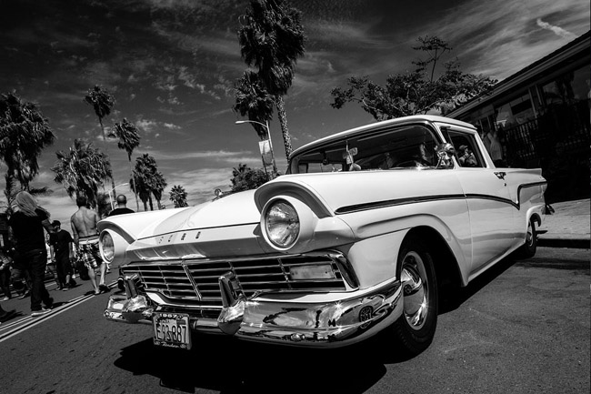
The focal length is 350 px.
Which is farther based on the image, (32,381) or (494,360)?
(32,381)

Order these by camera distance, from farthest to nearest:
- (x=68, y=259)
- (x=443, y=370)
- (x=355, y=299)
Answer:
(x=68, y=259) → (x=443, y=370) → (x=355, y=299)

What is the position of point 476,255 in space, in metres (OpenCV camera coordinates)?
(1.31, 0.42, 2.56)

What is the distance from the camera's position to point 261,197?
172 centimetres

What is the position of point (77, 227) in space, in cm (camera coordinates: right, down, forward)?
(-375, 52, 609)

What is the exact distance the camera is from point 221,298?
194 cm

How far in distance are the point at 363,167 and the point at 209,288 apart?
1.60 m

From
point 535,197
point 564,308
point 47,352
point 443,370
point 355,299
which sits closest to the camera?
point 355,299

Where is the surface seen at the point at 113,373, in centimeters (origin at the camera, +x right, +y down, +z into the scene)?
(-128, 123, 247)

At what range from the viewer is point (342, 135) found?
301 centimetres

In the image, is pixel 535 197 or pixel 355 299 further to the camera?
pixel 535 197

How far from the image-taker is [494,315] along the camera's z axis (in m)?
2.47

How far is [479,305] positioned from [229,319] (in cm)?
201

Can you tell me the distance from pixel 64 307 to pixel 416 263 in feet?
18.3

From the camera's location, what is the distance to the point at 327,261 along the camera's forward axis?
5.29 feet

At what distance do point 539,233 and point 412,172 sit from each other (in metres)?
3.76

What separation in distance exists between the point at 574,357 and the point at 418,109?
14853 mm

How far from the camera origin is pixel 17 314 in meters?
5.61

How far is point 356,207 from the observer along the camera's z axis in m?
1.68

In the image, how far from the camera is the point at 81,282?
969cm

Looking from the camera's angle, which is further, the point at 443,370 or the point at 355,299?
the point at 443,370

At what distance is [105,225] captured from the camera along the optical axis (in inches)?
110

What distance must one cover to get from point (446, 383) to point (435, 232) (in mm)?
840
